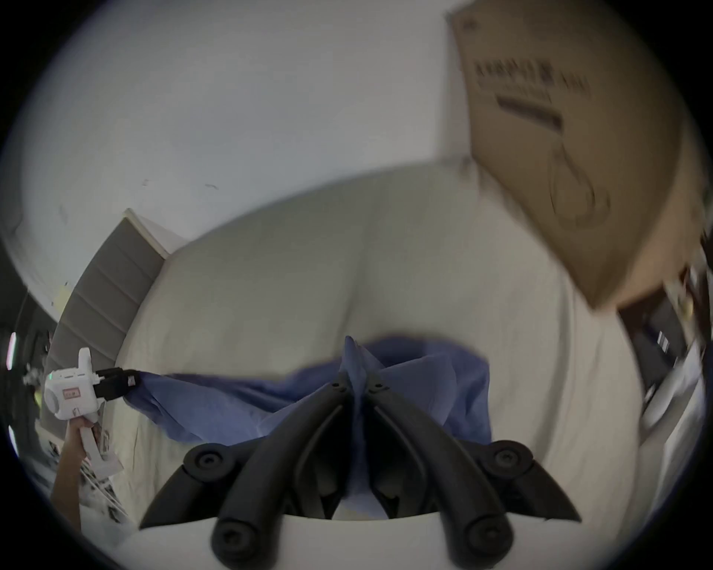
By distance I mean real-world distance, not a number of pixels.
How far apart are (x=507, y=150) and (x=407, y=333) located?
1.509 feet

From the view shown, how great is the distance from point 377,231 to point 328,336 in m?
0.207

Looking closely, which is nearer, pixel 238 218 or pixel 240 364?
pixel 240 364

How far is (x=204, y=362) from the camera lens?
0.996 feet

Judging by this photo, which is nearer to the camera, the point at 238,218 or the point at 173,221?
the point at 238,218

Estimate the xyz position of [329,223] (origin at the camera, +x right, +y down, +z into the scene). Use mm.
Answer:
(-57, -132, 435)

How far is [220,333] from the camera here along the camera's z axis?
0.335m

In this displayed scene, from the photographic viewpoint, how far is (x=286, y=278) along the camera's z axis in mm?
366

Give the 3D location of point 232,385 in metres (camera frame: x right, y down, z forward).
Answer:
(-0.180, 0.146, 0.253)

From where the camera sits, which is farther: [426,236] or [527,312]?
[426,236]

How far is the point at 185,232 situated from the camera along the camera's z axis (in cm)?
81.1

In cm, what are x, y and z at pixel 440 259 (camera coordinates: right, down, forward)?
(12.4, -3.8, 29.6)

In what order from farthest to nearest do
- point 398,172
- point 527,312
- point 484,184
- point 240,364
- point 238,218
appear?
point 238,218 → point 398,172 → point 484,184 → point 240,364 → point 527,312

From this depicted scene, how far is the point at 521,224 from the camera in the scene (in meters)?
0.290

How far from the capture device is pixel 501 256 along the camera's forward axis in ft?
0.873

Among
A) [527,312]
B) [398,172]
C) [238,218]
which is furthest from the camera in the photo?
[238,218]

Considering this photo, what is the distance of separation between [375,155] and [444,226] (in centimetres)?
43.0

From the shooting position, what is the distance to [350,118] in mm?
509

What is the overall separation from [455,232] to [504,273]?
10.9cm

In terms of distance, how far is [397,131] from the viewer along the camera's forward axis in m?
0.539

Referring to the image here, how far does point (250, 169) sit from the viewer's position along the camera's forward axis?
2.031 feet

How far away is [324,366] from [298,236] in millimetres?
296

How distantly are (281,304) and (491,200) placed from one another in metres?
0.443
